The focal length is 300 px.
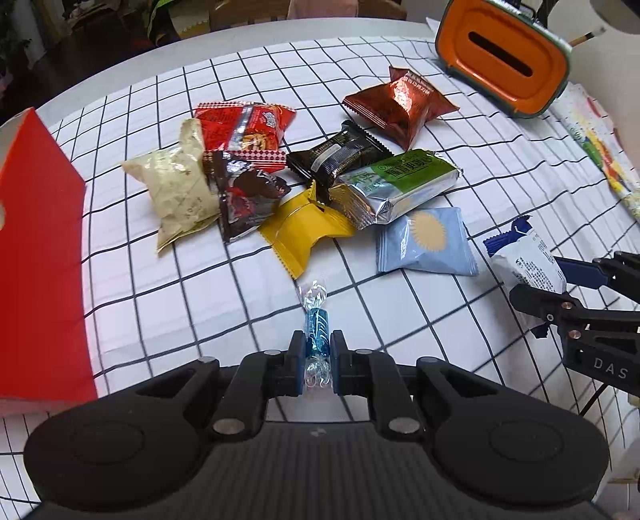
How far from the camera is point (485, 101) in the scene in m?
0.327

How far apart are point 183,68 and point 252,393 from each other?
0.411 m

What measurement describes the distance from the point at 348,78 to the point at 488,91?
20.8 centimetres

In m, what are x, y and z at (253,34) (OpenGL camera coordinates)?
(-0.099, 0.362, -0.354)

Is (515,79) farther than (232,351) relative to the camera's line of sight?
Yes

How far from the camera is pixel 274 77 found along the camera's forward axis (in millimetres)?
301

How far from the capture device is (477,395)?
0.068m

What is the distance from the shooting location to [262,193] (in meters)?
0.184

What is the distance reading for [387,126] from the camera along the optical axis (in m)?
0.252

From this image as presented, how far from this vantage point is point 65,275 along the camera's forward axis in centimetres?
16.4

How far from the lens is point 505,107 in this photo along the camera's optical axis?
1.064 feet

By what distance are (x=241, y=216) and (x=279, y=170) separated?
48 millimetres

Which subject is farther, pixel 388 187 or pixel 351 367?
pixel 388 187

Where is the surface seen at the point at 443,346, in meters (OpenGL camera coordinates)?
(0.088, -0.055, -0.192)

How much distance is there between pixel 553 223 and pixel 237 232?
323 mm

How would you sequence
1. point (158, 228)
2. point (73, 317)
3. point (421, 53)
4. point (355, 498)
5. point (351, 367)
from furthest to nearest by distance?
point (421, 53) → point (158, 228) → point (73, 317) → point (351, 367) → point (355, 498)

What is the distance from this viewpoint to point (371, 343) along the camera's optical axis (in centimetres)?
19.0
